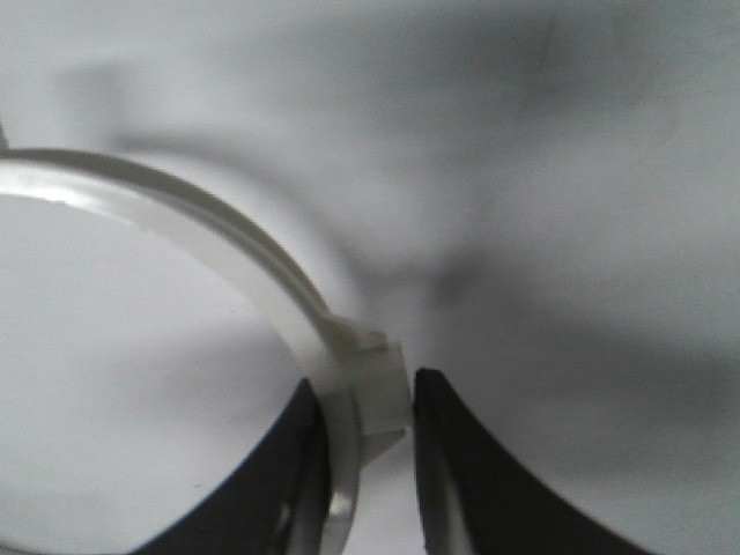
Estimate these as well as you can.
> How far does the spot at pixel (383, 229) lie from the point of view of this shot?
About 0.141m from the camera.
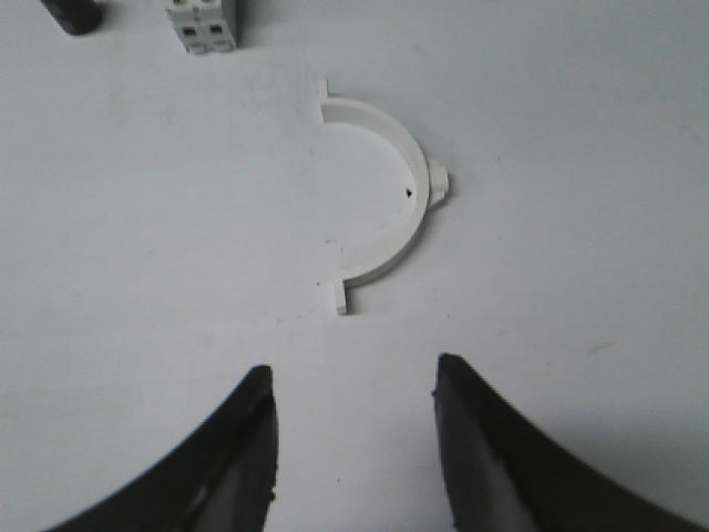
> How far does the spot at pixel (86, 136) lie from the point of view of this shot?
About 0.364m from the camera.
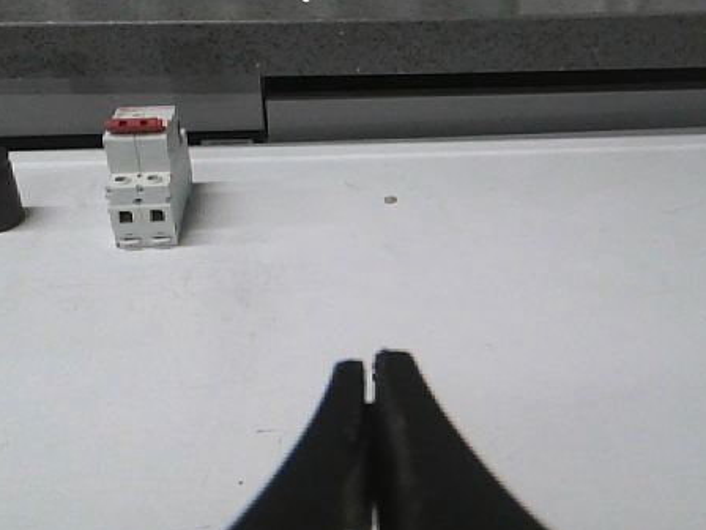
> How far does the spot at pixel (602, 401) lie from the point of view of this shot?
About 0.360m from the camera.
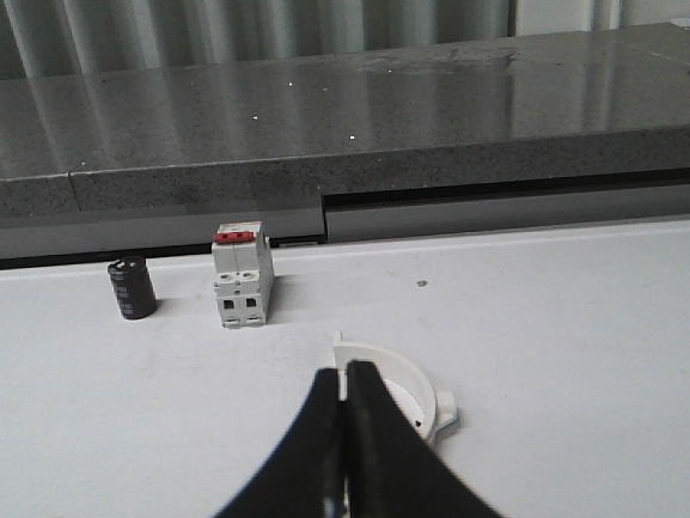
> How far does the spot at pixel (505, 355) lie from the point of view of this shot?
About 0.420m from the camera.
